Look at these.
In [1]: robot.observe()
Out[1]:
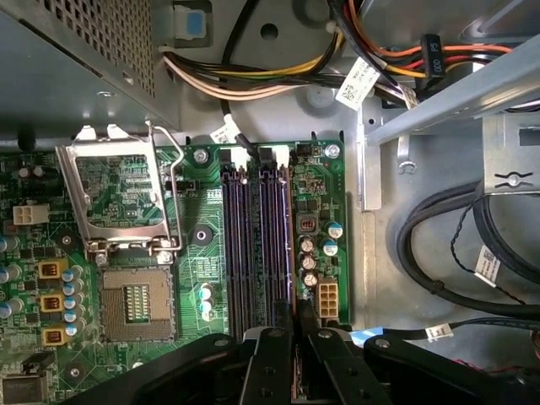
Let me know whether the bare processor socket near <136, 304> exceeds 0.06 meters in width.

No.

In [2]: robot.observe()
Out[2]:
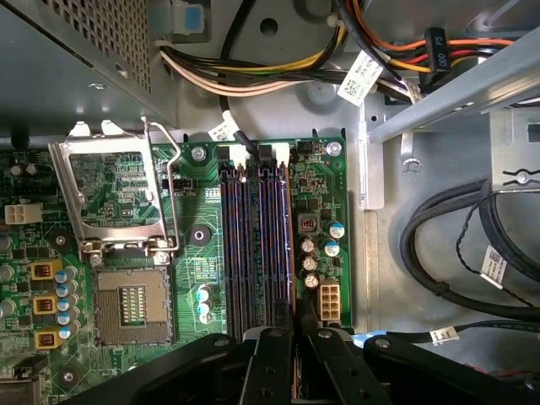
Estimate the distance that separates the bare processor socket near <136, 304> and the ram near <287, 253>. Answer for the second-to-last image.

0.089 meters.

